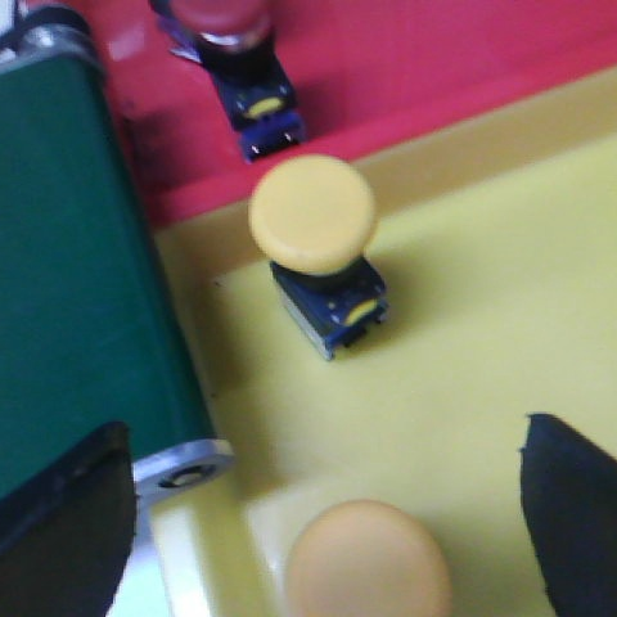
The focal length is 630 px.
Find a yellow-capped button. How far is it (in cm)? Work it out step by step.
Position in the image: (312, 219)
Endpoints: (257, 185), (368, 241)
Apparent span = √((368 − 257)² + (241 − 185)²) = 124 px
Physical span ≈ 3.8 cm
Distance from the camera = focal length × physical span / apparent span = 630 × 3.8 / 124 = 19.3 cm
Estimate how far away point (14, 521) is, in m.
0.08
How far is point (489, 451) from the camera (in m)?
0.23
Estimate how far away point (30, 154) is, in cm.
21.2
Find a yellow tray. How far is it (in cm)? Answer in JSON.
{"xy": [555, 251], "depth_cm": 26.1}
